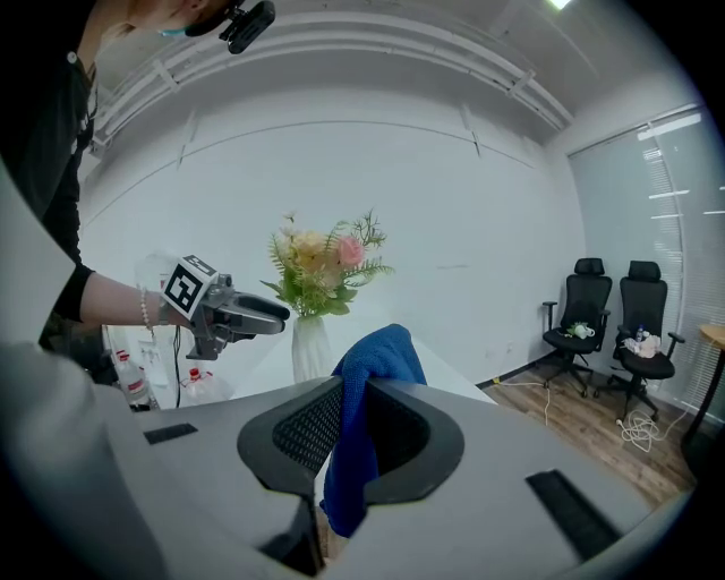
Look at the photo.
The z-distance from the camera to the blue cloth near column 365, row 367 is 3.9 inches.
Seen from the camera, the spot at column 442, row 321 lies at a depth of 44.8 inches.
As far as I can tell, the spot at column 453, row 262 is 43.6 inches from the camera.
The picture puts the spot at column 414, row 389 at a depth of 3.3 inches.
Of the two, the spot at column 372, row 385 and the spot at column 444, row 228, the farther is the spot at column 444, row 228.
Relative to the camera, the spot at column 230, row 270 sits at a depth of 36.8 inches.
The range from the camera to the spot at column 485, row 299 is 46.0 inches.
